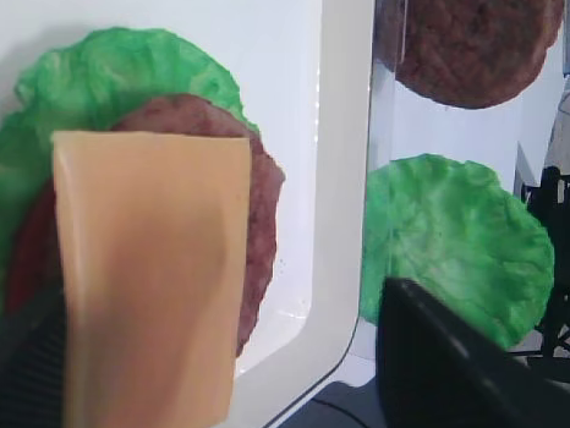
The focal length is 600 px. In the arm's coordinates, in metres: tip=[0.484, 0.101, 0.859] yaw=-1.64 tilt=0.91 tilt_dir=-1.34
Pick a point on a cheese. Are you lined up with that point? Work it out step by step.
Cheese: at (152, 207)
Going straight down, the gripper lands at: (163, 281)
Offset right in the picture ≈ -0.002 m
Offset up in the picture ≈ 0.017 m
Picture right, in the arm's axes = (cos(yaw), sin(yaw)) = (cos(-1.64), sin(-1.64)) = (-0.069, -0.998)
Picture up, in the arm's axes = (-sin(yaw), cos(yaw)) = (0.998, -0.069)
Move = offset right * picture right + offset up * picture up = -0.002 * (-0.069, -0.998) + 0.017 * (0.998, -0.069) = (0.017, 0.001) m
New position = tip + move = (0.484, 0.101) + (0.017, 0.001) = (0.501, 0.102) m
Length of the move = sqrt(0.017^2 + 0.001^2) = 0.017 m
Lined up (within 0.02 m)? 0.017 < 0.02, so yes
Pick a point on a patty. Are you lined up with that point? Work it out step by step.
Patty: at (470, 15)
Going straight down, the gripper lands at: (163, 281)
Offset right in the picture ≈ 0.228 m
Offset up in the picture ≈ 0.076 m
Picture right, in the arm's axes = (cos(yaw), sin(yaw)) = (cos(-1.64), sin(-1.64)) = (-0.069, -0.998)
Picture up, in the arm's axes = (-sin(yaw), cos(yaw)) = (0.998, -0.069)
Move = offset right * picture right + offset up * picture up = 0.228 * (-0.069, -0.998) + 0.076 * (0.998, -0.069) = (0.060, -0.233) m
New position = tip + move = (0.484, 0.101) + (0.060, -0.233) = (0.544, -0.132) m
Length of the move = sqrt(0.060^2 + (-0.233)^2) = 0.241 m
Lined up (within 0.02 m)? 0.241 >= 0.02, so no
